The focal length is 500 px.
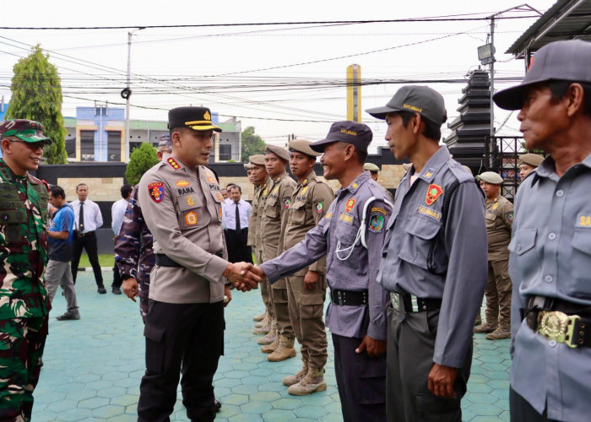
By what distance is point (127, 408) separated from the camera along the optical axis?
13.0ft

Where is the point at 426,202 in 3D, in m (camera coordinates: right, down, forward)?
(0.57, -0.04, 2.18)

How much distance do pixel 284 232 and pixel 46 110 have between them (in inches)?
1117

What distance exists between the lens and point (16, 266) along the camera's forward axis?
10.2 feet

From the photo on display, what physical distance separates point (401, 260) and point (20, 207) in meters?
2.44

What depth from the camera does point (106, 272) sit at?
11828 mm

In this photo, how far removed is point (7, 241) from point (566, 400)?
307cm

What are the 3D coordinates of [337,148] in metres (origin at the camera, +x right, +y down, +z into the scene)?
(0.27, -0.41, 3.25)

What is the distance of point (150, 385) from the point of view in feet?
9.69

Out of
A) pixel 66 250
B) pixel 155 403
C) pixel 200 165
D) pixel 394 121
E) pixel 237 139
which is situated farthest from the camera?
pixel 237 139

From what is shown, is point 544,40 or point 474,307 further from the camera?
point 544,40

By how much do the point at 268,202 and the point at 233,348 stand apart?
1.73 meters

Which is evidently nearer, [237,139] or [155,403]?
[155,403]

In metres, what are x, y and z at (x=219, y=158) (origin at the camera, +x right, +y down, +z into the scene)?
(-8.56, -5.91, 55.75)

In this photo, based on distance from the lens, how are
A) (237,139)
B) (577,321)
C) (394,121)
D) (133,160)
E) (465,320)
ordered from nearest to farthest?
(577,321) → (465,320) → (394,121) → (133,160) → (237,139)

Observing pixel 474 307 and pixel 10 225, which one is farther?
pixel 10 225

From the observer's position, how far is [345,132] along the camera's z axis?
323cm

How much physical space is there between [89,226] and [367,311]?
7.26 m

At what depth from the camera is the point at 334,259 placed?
2.99m

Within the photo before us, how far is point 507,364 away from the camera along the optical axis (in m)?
5.16

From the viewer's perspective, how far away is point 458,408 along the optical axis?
2086 millimetres

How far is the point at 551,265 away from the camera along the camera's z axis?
158 cm

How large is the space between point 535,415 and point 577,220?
0.66 m
